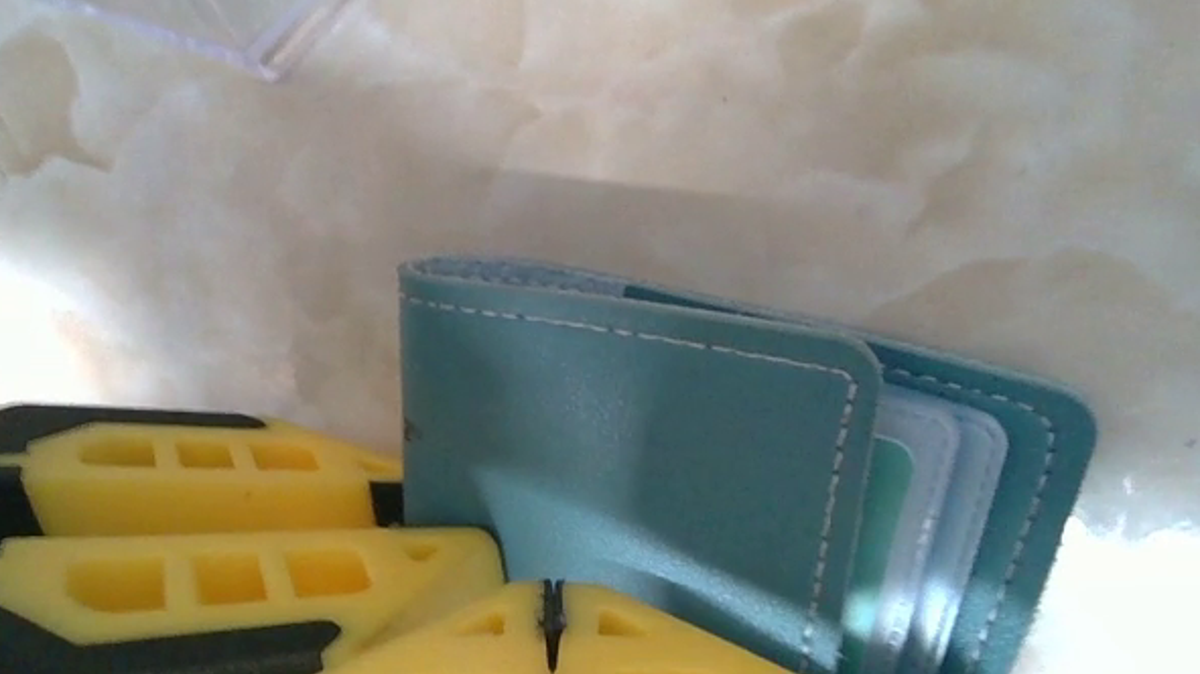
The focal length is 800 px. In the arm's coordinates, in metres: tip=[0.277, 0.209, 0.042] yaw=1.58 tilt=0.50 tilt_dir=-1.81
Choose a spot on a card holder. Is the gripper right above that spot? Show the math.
Card holder: at (660, 443)
Where the gripper would land: (605, 562)
Offset right in the image ≈ 0.007 m
Offset up in the image ≈ 0.020 m
Image right, in the arm's axes = (cos(yaw), sin(yaw)) = (cos(1.58), sin(1.58)) = (-0.009, 1.000)
Image up, in the arm's axes = (-sin(yaw), cos(yaw)) = (-1.000, -0.009)
Move = offset right × image right + offset up × image up = 0.007 × (-0.009, 1.000) + 0.020 × (-1.000, -0.009) = (-0.020, 0.007) m
Target = tip + move = (0.277, 0.209) + (-0.020, 0.007) = (0.257, 0.216) m
Length of the move = √((-0.020)² + 0.007²) = 0.021 m
Lined up (within 0.02 m)? 0.021 ≥ 0.02, so no
